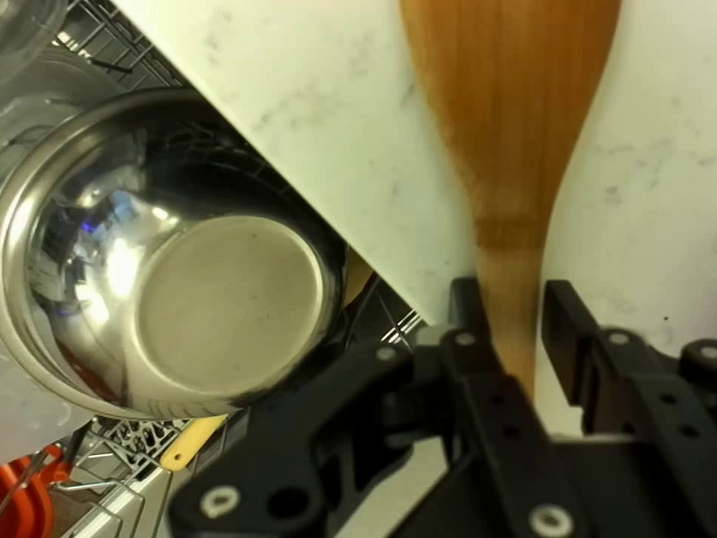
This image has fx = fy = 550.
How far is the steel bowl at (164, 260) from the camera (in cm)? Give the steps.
True size ≈ 23.9 cm
Edge pixels: (31, 152), (270, 391)
Size in pixels = sqrt((270 - 31)^2 + (391 - 152)^2) = 338 px
Distance from the camera = focal length * true size / size in pixels = 550 * 23.9 / 338 = 38.9 cm
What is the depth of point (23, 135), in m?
0.38
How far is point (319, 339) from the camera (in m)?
0.45
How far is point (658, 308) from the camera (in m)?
0.19
